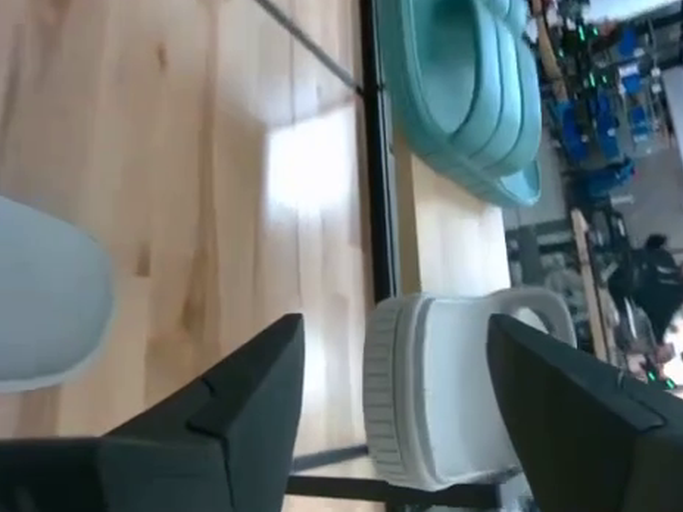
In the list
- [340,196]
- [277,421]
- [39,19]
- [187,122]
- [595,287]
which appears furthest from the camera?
[595,287]

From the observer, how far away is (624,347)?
2896 millimetres

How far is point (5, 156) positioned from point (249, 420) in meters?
0.237

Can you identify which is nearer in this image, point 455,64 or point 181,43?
point 455,64

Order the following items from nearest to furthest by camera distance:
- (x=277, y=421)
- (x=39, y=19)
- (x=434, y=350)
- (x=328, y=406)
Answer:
(x=277, y=421) < (x=434, y=350) < (x=39, y=19) < (x=328, y=406)

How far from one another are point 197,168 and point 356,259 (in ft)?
0.687

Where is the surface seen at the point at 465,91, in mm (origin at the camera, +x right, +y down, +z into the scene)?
(73, -96, 275)

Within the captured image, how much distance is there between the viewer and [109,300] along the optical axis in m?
0.233

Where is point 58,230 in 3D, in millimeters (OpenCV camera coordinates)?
(-127, -12, 220)

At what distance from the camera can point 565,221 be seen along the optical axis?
2949mm

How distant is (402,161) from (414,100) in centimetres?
4.2

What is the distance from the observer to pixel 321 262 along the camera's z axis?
0.445 meters

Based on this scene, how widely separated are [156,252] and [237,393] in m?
0.249

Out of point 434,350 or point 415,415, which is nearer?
point 415,415

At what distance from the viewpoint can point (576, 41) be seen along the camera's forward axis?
320.1cm

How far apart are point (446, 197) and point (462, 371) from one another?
0.490ft

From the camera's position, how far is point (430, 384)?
7.02 inches

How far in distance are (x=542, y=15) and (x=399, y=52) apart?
3.439 meters

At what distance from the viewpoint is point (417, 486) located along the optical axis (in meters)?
0.175

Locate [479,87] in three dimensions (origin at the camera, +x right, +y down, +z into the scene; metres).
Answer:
(0.079, -0.096, 0.267)

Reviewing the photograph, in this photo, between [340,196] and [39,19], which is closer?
[39,19]

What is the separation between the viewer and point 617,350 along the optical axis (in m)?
2.827

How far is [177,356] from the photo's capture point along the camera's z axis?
29.6cm
